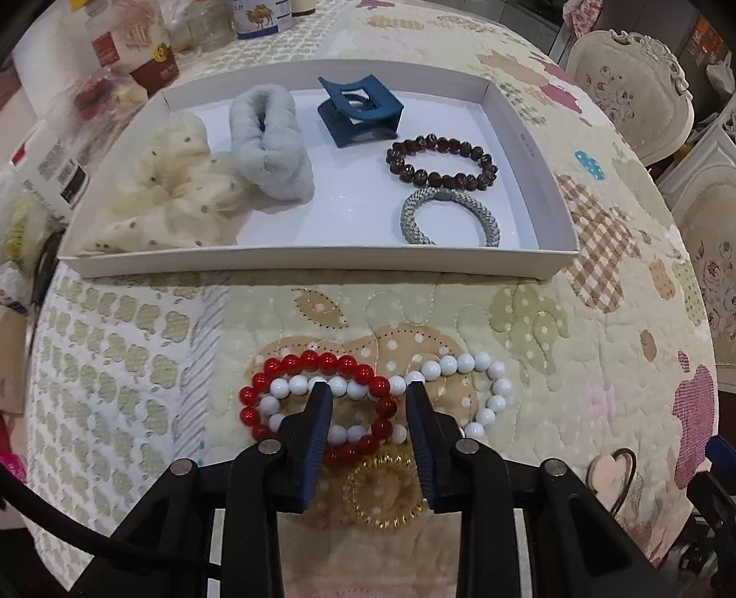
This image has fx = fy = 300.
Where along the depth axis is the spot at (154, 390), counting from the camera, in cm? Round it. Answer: 13 cm.
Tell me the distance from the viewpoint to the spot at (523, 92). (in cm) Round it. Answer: 27 cm.
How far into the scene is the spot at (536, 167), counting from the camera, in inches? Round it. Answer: 7 in.
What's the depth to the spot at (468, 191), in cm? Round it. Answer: 19 cm.
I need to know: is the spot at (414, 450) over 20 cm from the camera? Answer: No.
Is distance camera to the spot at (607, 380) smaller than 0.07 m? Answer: No.
